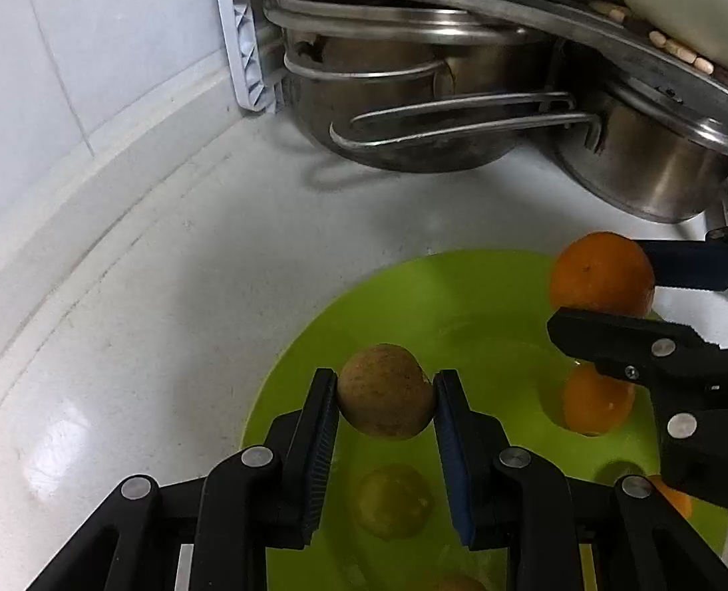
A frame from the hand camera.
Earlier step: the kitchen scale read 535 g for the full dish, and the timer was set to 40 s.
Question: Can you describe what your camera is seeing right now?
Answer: Black gripper fingers hold a round brownish item over a green dish with other round items in it, while another black gripper holds an orange one at the right, with metal pots behind on a white counter.

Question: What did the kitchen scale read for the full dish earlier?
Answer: 535 g

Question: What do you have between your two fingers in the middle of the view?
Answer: A round, brownish fruit-like object

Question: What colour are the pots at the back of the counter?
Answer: The pots are silver.

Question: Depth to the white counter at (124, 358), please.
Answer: 19.4 cm

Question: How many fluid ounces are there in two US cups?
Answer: There are 16 US fluid ounces in two US cups.

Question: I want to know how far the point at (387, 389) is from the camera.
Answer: 10.5 cm

